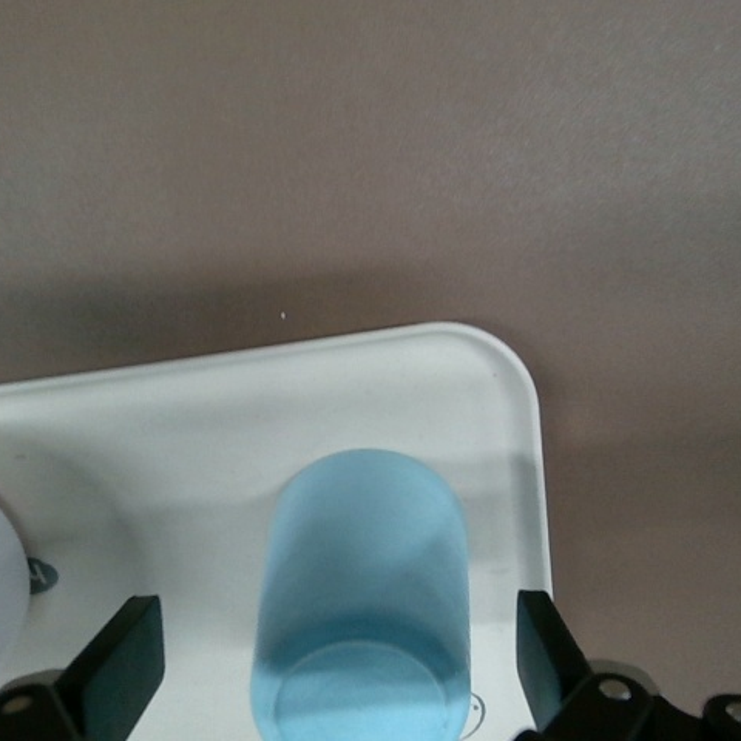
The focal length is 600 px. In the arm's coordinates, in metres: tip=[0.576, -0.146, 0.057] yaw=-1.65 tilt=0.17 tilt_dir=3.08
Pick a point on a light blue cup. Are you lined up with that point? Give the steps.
Light blue cup: at (363, 610)
Spot straight below the gripper: (342, 603)
Gap right in the image ≈ 0.006 m
Gap up in the image ≈ 0.011 m
Image right, in the arm's axes = (cos(yaw), sin(yaw)) = (cos(-1.65), sin(-1.65)) = (-0.079, -0.997)
Image up, in the arm's axes = (-sin(yaw), cos(yaw)) = (0.997, -0.079)
Move = gap right · image right + gap up · image up = 0.006 · (-0.079, -0.997) + 0.011 · (0.997, -0.079) = (0.010, -0.007) m
Target = tip + move = (0.576, -0.146) + (0.010, -0.007) = (0.586, -0.153) m
Distance to move = √(0.010² + (-0.007)²) = 0.012 m
Lined up (within 0.02 m)? 0.012 < 0.02, so yes
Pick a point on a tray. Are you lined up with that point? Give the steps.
Tray: at (139, 477)
Spot straight below the gripper: (342, 603)
Gap right in the image ≈ -0.078 m
Gap up in the image ≈ 0.011 m
Image right, in the arm's axes = (cos(yaw), sin(yaw)) = (cos(-1.65), sin(-1.65)) = (-0.079, -0.997)
Image up, in the arm's axes = (-sin(yaw), cos(yaw)) = (0.997, -0.079)
Move = gap right · image right + gap up · image up = -0.078 · (-0.079, -0.997) + 0.011 · (0.997, -0.079) = (0.017, 0.077) m
Target = tip + move = (0.576, -0.146) + (0.017, 0.077) = (0.593, -0.069) m
Distance to move = √(0.017² + 0.077²) = 0.079 m
Lined up (within 0.02 m)? 0.079 ≥ 0.02, so no
